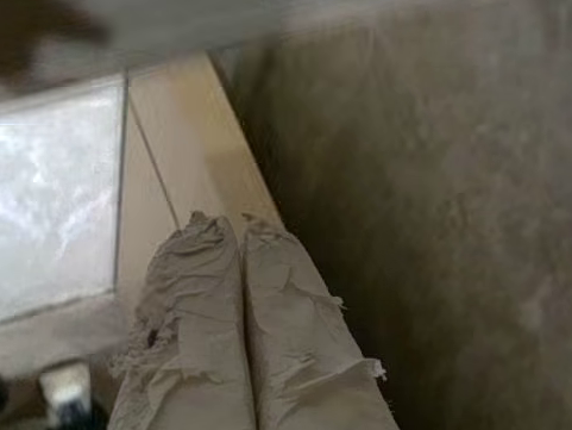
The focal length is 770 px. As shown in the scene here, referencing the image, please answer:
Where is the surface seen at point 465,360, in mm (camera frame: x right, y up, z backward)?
(139, -116, -626)

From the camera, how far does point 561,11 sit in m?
0.439

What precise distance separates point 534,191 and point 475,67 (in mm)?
88

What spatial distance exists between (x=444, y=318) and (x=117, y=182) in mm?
574

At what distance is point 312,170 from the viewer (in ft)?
2.653

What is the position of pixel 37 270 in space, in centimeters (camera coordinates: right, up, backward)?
(-39.7, -8.8, -118.0)

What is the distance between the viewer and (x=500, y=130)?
51.5 centimetres

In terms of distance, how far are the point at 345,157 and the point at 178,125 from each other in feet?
0.512

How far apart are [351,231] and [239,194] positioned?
0.464ft

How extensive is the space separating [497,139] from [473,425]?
9.97 inches

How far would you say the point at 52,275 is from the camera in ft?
3.989

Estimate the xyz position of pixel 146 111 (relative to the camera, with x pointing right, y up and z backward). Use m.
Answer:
(-0.151, 0.110, -0.824)

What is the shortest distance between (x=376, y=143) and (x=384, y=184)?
0.035m

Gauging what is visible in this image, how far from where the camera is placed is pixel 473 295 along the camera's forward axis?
0.591 metres

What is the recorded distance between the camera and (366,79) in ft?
2.158

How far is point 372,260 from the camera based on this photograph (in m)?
0.735

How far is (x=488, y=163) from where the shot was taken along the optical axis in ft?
1.761

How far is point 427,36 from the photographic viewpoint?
1.847 feet
